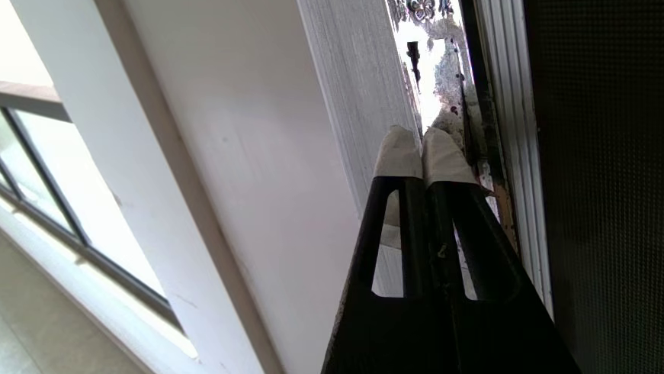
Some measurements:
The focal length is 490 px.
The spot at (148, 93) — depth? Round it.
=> 0.72 metres
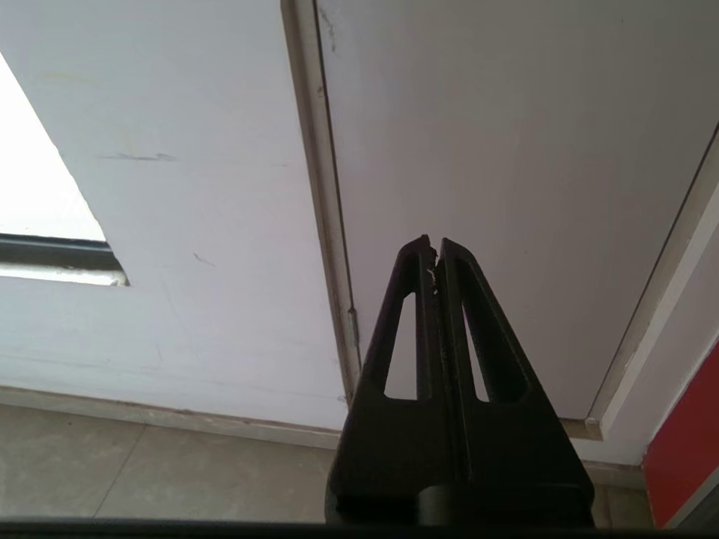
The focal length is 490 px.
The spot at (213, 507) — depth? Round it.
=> 1.12 metres
